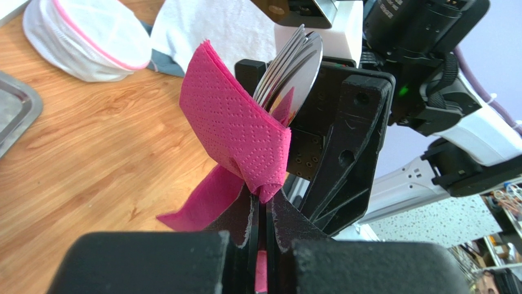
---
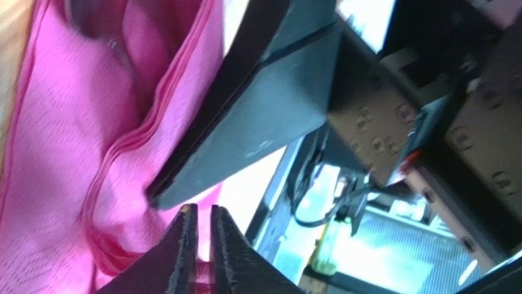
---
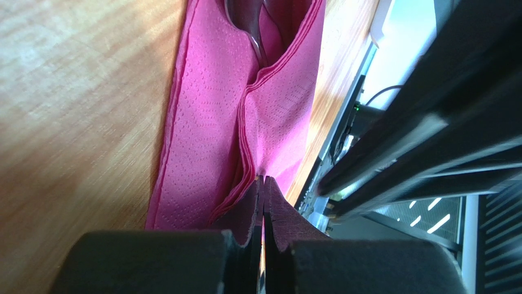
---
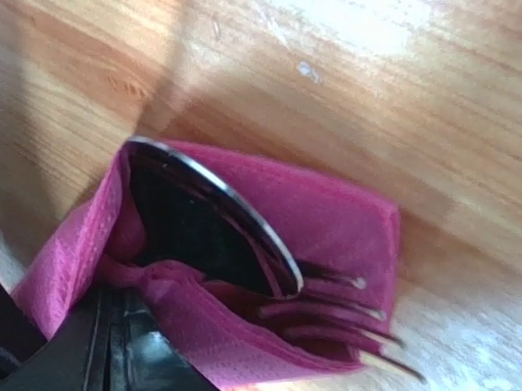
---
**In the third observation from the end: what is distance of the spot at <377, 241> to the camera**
~440.1 cm

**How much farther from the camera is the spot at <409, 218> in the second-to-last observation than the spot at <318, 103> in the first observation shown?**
368.4 cm

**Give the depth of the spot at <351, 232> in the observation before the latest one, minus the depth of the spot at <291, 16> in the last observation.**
363.8 cm

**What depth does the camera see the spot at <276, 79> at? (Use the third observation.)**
~11.2 cm

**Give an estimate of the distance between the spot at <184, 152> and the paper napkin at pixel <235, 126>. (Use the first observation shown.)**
~43.9 cm

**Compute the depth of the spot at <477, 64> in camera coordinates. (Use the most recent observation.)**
~8.4 cm

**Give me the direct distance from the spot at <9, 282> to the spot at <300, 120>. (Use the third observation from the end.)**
~11.3 cm

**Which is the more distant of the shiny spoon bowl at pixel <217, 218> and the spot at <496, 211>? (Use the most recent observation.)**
the shiny spoon bowl at pixel <217, 218>

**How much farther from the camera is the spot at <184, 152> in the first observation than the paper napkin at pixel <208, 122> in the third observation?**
43.3 cm

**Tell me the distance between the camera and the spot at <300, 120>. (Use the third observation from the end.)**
~18.0 cm

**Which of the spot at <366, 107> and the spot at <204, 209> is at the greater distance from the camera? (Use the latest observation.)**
the spot at <204, 209>

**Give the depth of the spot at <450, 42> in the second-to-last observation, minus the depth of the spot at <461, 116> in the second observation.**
-3.9 cm

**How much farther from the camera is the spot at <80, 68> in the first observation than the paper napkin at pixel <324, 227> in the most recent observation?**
29.3 cm

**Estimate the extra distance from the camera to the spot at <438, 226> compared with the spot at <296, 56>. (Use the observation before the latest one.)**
~363.6 cm

